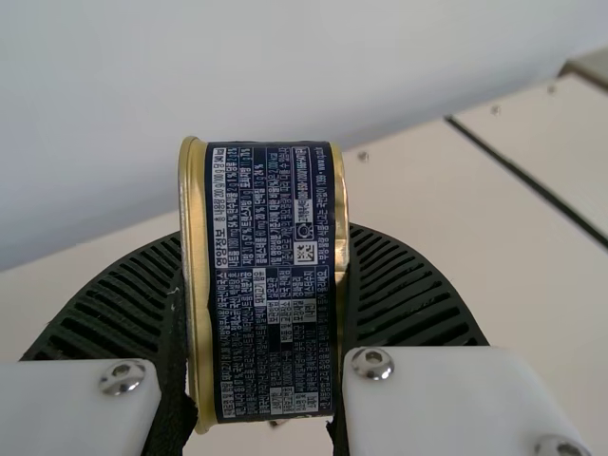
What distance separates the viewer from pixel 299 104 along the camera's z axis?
1.460 ft

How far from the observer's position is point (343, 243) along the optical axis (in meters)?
0.104

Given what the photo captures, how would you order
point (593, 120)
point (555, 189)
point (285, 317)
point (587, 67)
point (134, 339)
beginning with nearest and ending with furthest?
point (134, 339) → point (285, 317) → point (555, 189) → point (593, 120) → point (587, 67)

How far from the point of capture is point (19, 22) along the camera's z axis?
0.891 feet

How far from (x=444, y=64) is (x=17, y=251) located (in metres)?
0.564

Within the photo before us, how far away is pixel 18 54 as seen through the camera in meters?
0.285

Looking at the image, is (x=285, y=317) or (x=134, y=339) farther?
(x=285, y=317)

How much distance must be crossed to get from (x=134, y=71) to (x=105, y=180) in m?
0.127

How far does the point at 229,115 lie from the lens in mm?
411

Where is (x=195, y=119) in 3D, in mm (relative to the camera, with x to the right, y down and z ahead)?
(-117, -110, 395)

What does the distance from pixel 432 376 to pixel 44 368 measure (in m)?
0.069

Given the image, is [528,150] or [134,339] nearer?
[134,339]

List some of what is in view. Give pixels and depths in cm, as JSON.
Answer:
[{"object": "can", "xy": [276, 275], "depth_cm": 10.2}]

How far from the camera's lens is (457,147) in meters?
0.464

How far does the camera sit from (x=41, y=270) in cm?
34.6

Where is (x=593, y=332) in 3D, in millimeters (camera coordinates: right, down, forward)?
(263, 100, 334)

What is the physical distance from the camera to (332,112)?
0.477 m
